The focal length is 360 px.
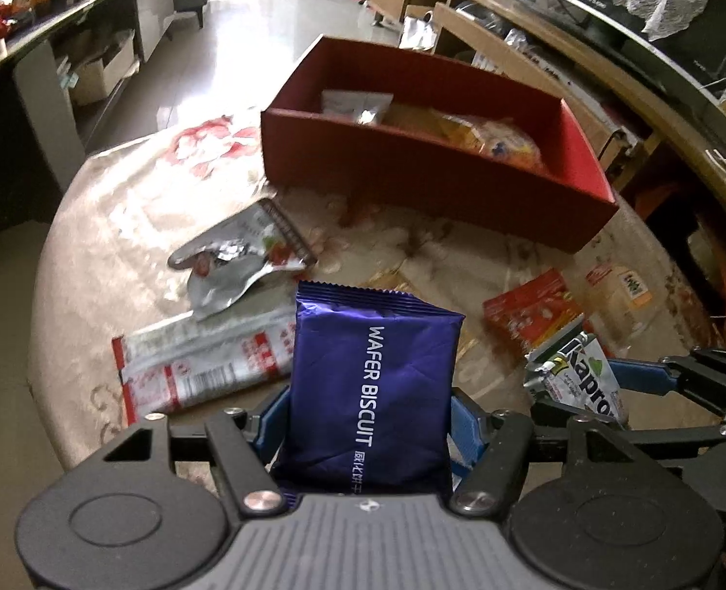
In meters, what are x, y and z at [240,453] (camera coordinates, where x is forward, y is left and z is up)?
(0.076, 0.029, -0.037)

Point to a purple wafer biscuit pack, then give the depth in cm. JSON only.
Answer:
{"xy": [373, 385], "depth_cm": 13.3}

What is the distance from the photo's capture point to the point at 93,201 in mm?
245

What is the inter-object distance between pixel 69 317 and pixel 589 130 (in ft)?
2.166

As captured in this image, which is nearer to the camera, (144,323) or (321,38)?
(144,323)

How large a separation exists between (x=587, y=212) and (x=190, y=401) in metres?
0.312

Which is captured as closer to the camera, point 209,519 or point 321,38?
point 209,519

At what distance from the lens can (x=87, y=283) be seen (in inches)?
8.23

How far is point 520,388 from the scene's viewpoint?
221 millimetres

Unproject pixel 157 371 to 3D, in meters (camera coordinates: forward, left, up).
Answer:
(0.181, 0.118, -0.043)

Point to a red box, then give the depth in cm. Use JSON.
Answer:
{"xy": [434, 181], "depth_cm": 25.5}

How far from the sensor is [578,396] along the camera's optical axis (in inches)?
6.29

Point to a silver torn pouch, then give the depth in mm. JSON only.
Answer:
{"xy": [239, 259], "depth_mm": 220}

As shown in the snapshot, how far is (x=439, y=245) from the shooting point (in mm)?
271

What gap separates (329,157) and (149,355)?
0.180m

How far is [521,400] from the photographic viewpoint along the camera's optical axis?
0.216 metres

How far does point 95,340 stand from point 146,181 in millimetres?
148

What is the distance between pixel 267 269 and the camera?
225mm

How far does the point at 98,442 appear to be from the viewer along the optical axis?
0.160 metres

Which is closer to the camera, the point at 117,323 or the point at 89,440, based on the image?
the point at 89,440
